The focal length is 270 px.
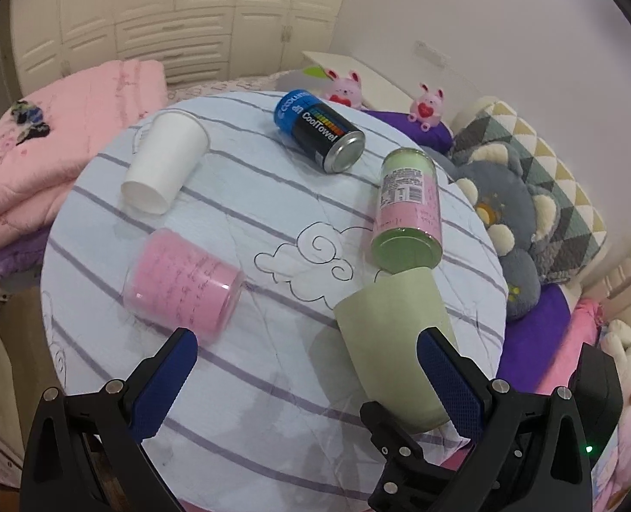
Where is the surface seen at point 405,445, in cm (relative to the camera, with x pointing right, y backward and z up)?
(5.1, -11.4, -10.5)

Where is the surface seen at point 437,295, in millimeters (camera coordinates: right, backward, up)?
(83, -167, -27)

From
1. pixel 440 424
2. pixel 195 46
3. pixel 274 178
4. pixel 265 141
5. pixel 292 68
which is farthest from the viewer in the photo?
pixel 292 68

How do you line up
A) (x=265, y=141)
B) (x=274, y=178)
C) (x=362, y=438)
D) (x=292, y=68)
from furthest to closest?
(x=292, y=68) → (x=265, y=141) → (x=274, y=178) → (x=362, y=438)

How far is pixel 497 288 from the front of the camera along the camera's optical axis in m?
0.277

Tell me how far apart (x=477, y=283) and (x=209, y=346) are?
0.286 meters

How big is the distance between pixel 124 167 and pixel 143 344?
0.214 metres

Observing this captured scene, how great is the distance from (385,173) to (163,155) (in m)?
0.221

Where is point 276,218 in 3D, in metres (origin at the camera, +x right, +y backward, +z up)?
(-0.037, -0.253, 0.037)

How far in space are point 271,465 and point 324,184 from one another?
0.906 feet

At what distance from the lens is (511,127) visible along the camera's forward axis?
675 millimetres

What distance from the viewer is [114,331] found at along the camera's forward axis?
15.7 centimetres

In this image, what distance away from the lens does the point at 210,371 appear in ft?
0.544

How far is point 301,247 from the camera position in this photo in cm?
24.2

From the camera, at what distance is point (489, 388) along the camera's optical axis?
2.55 inches

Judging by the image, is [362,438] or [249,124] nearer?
[362,438]

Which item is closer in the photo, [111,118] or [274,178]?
[274,178]

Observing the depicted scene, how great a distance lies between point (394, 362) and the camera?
0.483 ft

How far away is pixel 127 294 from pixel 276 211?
16.1cm

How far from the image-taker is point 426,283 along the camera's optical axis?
16.5cm

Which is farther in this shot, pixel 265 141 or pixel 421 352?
pixel 265 141

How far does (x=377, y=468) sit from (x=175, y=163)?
30.5cm

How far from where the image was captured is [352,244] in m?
0.258
